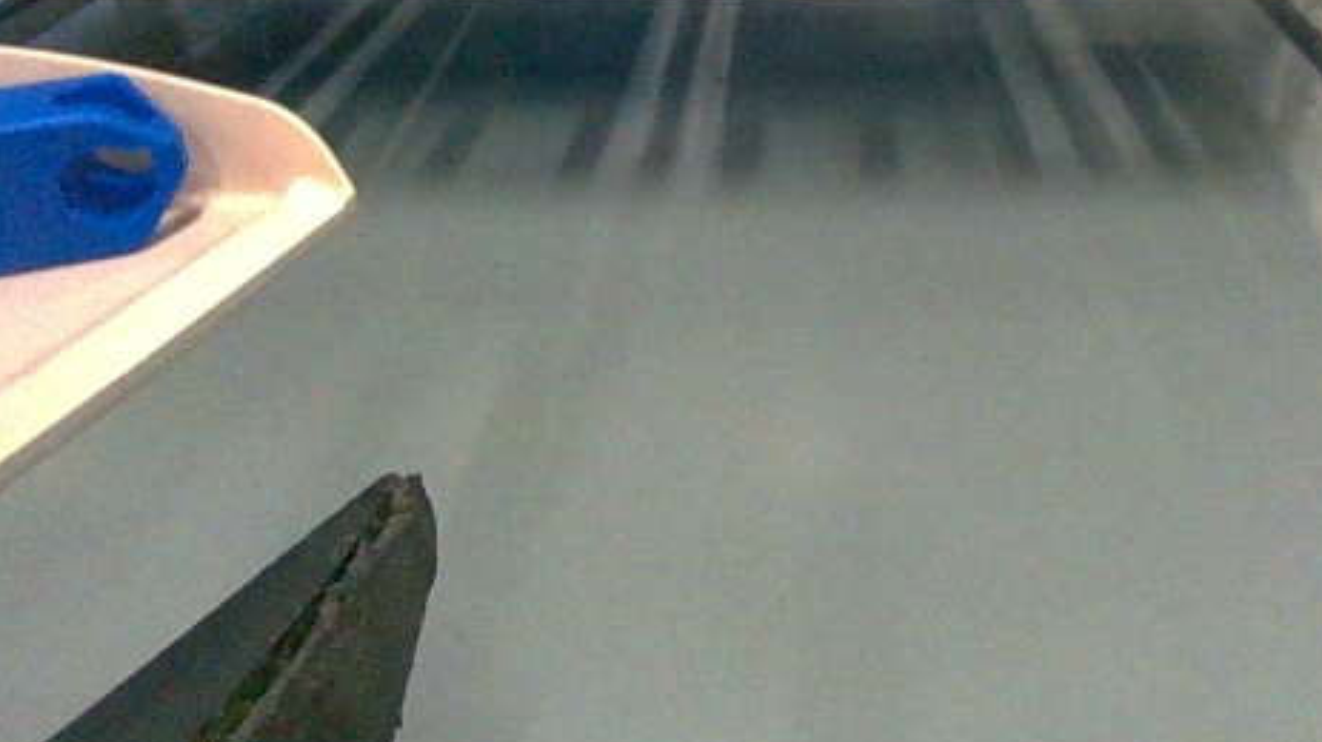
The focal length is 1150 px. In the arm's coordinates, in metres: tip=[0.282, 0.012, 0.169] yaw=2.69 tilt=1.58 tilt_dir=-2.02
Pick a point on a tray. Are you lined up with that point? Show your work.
Tray: at (55, 338)
Spot straight below the gripper: below the picture
Error right in the picture ≈ -0.193 m
Error up in the picture ≈ 0.152 m
Picture right, in the arm's axes = (cos(yaw), sin(yaw)) = (cos(2.69), sin(2.69)) = (-0.900, 0.436)
Picture up, in the arm's axes = (-sin(yaw), cos(yaw)) = (-0.436, -0.900)
Move = error right · picture right + error up · picture up = -0.193 · (-0.900, 0.436) + 0.152 · (-0.436, -0.900) = (0.107, -0.221) m
Target = tip + move = (0.282, 0.012) + (0.107, -0.221) = (0.389, -0.209) m
Length of the move = √(0.107² + (-0.221)²) = 0.246 m
Lined up (within 0.02 m)? 0.246 ≥ 0.02, so no
